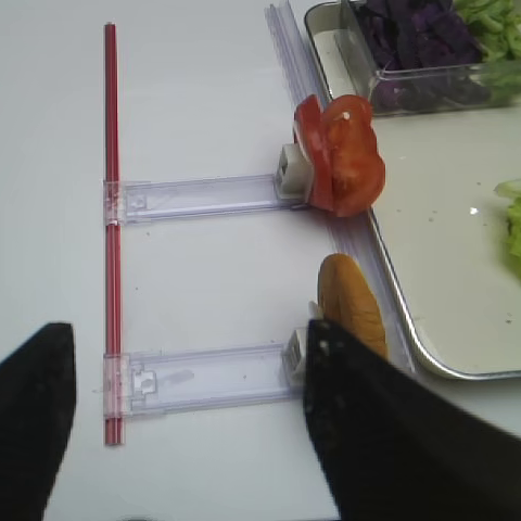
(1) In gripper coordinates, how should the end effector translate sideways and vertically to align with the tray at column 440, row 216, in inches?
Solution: You'd move 7.4 inches to the right and 2.4 inches down.
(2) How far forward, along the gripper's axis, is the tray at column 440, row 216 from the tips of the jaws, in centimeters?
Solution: It's 26.8 centimeters.
